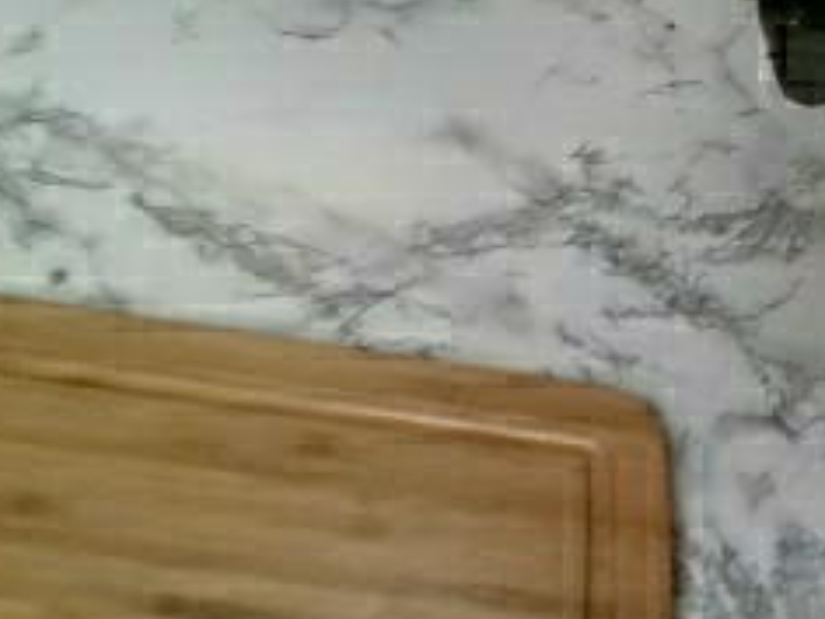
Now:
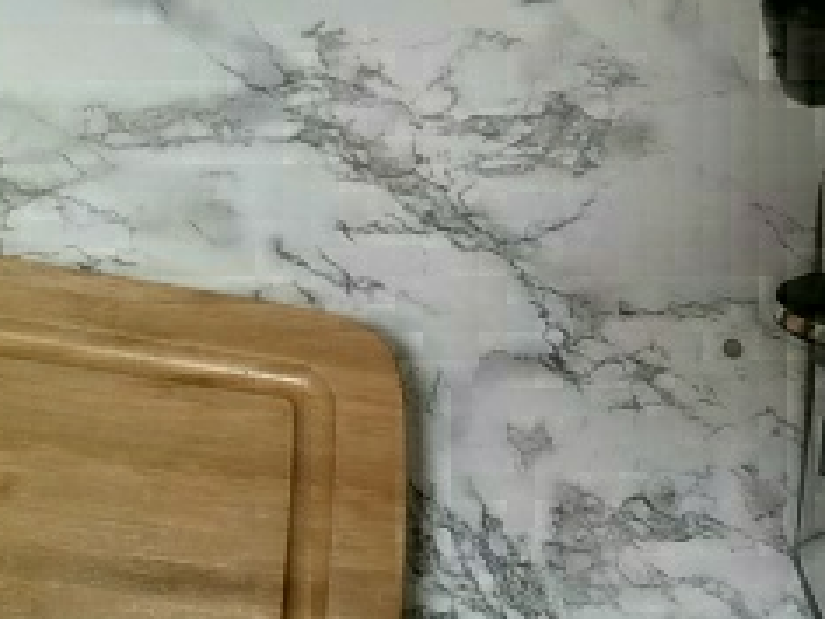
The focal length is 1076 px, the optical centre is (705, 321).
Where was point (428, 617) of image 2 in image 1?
out of view
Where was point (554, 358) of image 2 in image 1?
[774, 418]
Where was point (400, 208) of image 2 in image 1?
[650, 295]
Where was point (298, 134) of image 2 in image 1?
[572, 238]
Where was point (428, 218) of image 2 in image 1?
[672, 303]
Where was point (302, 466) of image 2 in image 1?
[592, 511]
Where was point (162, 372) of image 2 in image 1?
[487, 438]
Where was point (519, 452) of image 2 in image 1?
[748, 497]
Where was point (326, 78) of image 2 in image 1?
[591, 191]
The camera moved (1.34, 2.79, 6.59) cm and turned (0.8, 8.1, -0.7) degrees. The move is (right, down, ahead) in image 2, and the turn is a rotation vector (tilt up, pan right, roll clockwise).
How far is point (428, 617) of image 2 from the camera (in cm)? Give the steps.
Match in image 1: out of view, so can't triangulate
Depth ≈ 26.8 cm
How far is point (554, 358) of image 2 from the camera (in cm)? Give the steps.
Match in image 1: (774, 418)
Lens distortion: small
Without the rotation = (774, 418) rotated by (-0.8, -8.1, 0.7) degrees = (620, 433)
Parallax in y = 433 − 358 = 75 px
Pixels from centre = 433 − 321 = 112 px
Depth = (focal length × move down − pixels from centre × move ahead) ÷ parallax = (1076 × 2.79 − 112 × 6.59) ÷ 75 = (3002.04 − 738.08) ÷ 75 = 2263.96 ÷ 75 = 30.2 cm
